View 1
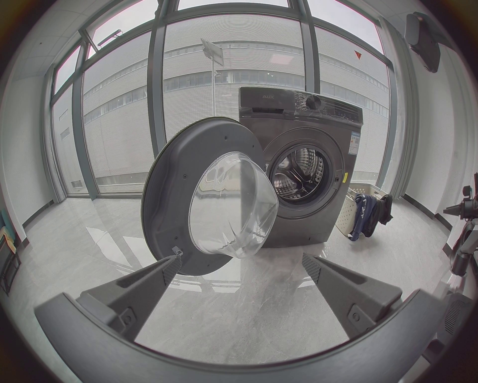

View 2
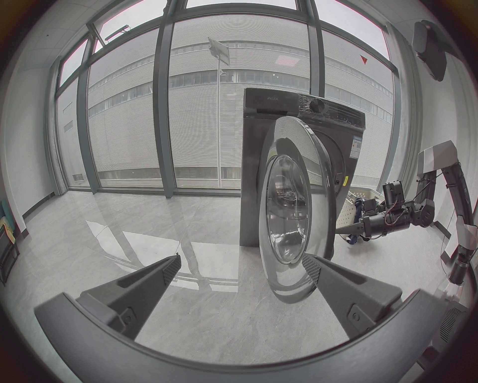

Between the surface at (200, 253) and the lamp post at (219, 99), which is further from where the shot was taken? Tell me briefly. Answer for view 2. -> The lamp post at (219, 99) is further.
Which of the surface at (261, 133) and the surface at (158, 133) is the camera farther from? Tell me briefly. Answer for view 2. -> the surface at (158, 133)
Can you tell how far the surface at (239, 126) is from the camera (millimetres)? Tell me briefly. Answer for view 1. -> 304 millimeters from the camera.
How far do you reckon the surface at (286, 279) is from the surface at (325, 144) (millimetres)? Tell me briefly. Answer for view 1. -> That's roughly 676 millimeters.
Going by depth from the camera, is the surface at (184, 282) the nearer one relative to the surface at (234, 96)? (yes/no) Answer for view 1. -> yes
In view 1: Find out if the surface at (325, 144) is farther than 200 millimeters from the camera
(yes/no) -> yes
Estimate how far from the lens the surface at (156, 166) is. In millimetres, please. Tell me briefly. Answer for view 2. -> The surface at (156, 166) sits about 1326 millimeters away.
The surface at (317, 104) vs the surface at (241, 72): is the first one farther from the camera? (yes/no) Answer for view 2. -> no
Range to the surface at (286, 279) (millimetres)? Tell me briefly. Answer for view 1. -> About 572 millimeters.
